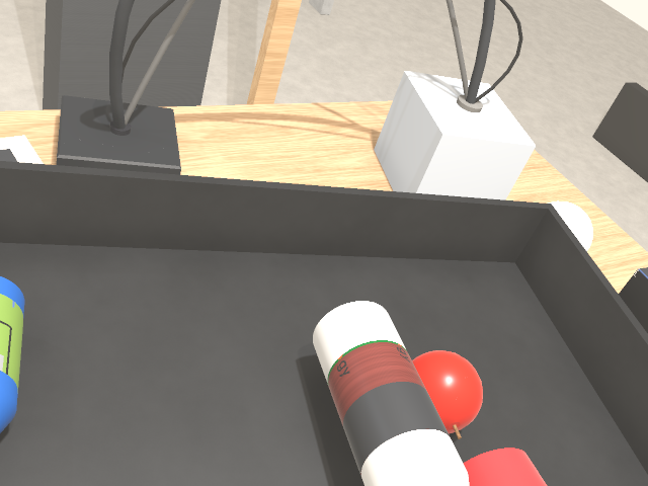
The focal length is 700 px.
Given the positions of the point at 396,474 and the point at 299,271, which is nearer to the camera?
the point at 396,474

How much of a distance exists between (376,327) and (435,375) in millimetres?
54

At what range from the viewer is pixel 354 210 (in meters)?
0.610

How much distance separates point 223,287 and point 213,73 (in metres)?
2.291

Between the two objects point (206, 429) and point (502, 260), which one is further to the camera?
point (502, 260)

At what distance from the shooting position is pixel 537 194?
0.842 metres

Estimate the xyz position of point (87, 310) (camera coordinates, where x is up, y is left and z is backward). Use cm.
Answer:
(-5.0, 17.4, -51.5)

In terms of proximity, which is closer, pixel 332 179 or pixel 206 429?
pixel 206 429

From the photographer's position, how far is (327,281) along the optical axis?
613mm

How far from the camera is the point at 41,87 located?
2324mm

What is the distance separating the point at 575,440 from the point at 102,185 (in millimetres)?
419

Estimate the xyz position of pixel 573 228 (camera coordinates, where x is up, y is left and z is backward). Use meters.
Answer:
(0.015, -0.247, -0.691)

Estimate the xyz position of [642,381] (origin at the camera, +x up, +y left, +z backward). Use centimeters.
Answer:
(-11.0, -25.4, -55.7)

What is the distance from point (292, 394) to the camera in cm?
51.0

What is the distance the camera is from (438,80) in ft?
2.455

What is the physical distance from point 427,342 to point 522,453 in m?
0.160

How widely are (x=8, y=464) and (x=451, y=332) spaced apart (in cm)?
36.0

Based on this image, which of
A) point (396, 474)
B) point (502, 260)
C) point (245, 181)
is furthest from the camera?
point (502, 260)

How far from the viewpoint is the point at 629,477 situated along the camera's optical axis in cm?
54.1

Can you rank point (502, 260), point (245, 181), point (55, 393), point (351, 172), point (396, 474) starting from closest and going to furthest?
1. point (396, 474)
2. point (55, 393)
3. point (245, 181)
4. point (502, 260)
5. point (351, 172)

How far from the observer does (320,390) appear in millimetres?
520

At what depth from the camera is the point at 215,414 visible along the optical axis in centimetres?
47.8

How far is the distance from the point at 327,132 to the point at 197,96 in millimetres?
1471
